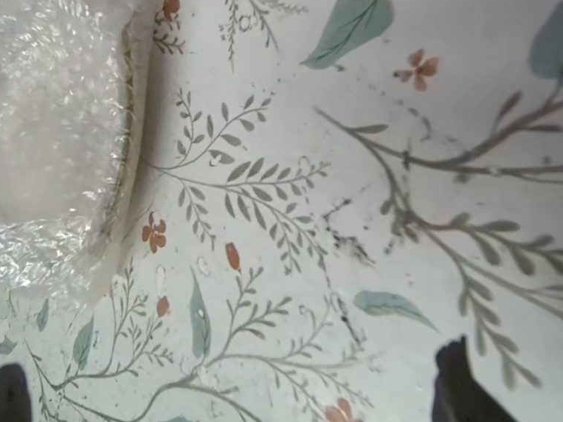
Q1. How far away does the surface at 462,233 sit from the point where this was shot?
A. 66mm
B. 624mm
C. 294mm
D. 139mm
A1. D.

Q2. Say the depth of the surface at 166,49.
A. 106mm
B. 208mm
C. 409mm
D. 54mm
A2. B.

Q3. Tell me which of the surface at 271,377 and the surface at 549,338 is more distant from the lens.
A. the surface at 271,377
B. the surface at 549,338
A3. A.

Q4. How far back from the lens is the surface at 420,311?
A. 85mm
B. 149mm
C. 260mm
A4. B.

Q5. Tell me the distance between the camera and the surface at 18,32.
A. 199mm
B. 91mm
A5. A.

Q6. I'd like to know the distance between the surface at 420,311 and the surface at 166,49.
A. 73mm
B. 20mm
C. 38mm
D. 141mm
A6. D.

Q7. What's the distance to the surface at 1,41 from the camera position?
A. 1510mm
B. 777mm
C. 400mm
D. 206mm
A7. D.

